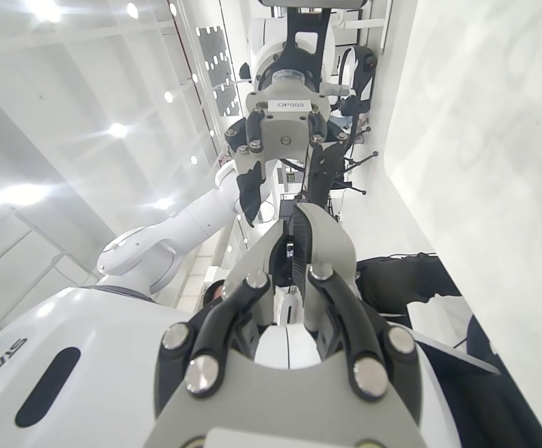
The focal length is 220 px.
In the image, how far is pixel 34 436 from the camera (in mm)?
242

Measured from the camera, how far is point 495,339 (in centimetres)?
20.3

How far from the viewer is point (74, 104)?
3.713 meters

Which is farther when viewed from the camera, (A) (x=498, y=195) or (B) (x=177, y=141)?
(B) (x=177, y=141)

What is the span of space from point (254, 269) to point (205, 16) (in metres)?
6.710

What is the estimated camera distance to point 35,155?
354.4 centimetres

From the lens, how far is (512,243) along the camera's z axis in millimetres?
180

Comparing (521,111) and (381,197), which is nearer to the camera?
(521,111)

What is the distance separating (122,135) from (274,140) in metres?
5.276

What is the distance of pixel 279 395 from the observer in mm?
57

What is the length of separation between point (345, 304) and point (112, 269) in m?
0.498

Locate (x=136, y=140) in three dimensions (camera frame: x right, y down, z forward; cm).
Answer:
(-264.0, -166.7, 458.3)

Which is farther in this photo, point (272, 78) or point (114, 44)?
point (114, 44)

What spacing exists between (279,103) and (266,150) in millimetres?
38

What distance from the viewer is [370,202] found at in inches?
100.12

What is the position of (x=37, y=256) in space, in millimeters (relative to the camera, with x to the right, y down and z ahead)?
(-3319, 461, 3477)

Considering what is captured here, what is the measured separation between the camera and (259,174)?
0.156 m
